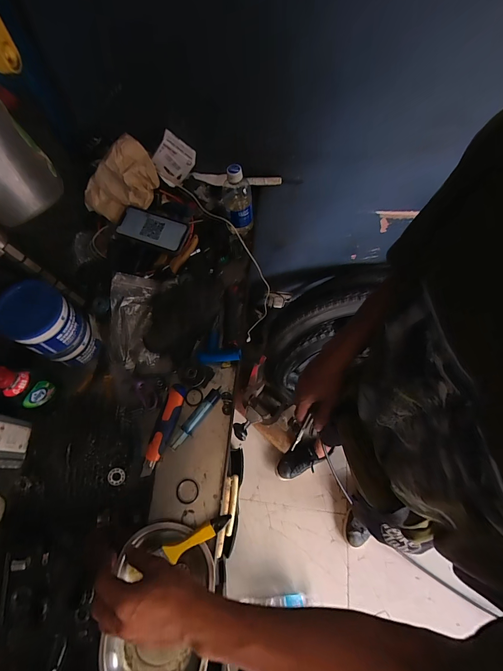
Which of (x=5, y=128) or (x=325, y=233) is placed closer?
(x=5, y=128)

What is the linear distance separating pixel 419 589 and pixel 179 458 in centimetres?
124.7

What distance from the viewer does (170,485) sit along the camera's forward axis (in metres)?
0.529

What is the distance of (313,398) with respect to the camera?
1.937 ft

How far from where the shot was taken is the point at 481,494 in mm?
227

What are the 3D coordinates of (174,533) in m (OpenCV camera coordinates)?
(-0.128, 0.323, 0.492)

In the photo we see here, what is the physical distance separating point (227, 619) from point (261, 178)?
31.94 inches

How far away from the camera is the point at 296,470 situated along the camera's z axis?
1283mm

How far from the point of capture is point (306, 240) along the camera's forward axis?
38.58 inches

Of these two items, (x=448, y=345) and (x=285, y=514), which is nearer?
(x=448, y=345)

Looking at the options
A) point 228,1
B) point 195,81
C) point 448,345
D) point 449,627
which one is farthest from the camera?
point 449,627

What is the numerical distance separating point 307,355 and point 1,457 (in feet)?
2.947

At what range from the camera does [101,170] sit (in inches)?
23.58

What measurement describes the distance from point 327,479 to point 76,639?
108.0cm

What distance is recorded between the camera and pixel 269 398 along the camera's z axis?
4.403 feet

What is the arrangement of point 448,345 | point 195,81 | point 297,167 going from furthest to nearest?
point 297,167 > point 195,81 > point 448,345

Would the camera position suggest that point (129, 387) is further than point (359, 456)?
Yes

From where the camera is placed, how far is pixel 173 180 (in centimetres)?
69.7

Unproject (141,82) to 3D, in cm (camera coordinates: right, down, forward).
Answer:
(-21.2, -48.3, 57.3)

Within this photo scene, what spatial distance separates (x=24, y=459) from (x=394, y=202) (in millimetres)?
1003

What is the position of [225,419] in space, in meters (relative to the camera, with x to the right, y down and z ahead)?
(-0.052, 0.161, 0.582)

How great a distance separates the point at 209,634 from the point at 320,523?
110.2cm

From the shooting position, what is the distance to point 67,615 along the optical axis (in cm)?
45.5
